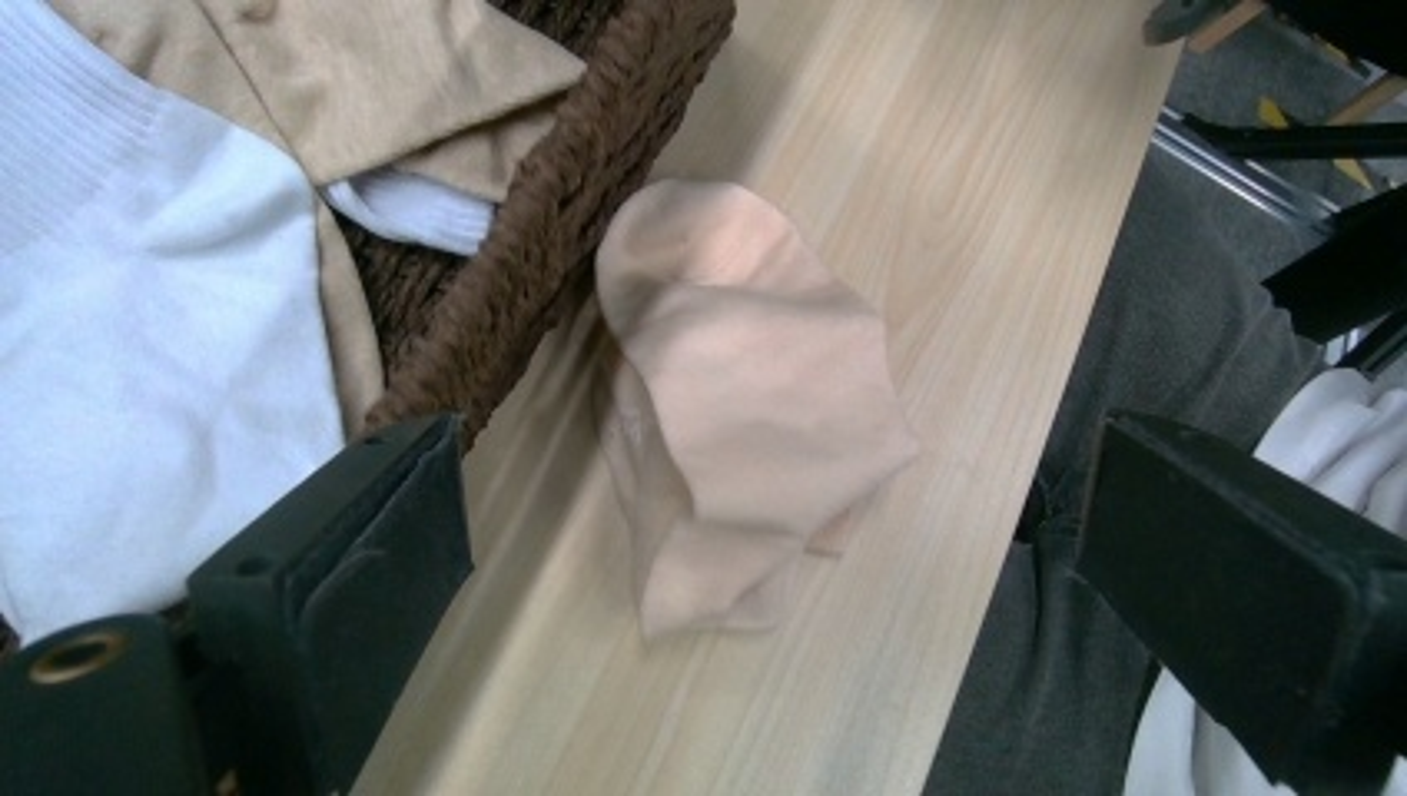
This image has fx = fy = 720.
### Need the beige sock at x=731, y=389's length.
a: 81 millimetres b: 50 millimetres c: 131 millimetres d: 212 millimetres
c

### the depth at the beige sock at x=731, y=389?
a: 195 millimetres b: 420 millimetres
a

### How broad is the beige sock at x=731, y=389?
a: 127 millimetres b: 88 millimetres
b

